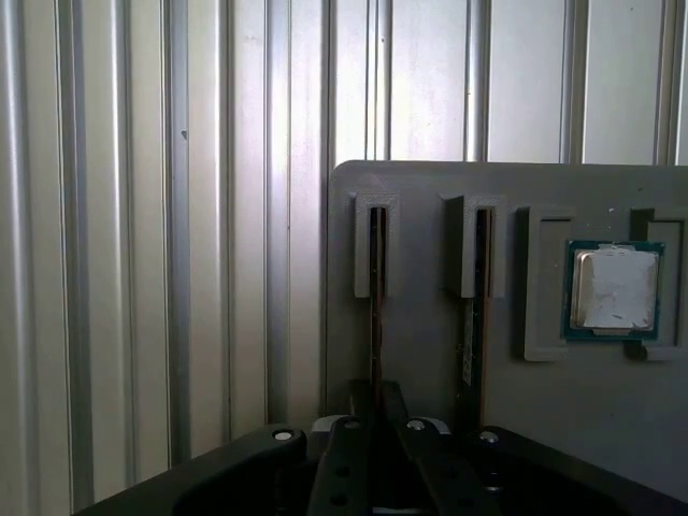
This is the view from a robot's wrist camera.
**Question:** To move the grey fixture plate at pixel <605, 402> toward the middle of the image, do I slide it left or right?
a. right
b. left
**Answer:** b

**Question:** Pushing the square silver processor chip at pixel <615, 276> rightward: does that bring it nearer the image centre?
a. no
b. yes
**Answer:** a

